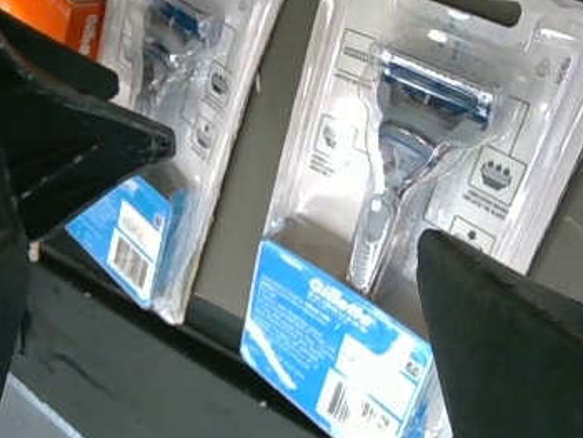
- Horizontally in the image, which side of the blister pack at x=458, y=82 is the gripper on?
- left
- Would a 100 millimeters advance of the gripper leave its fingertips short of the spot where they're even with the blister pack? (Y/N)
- N
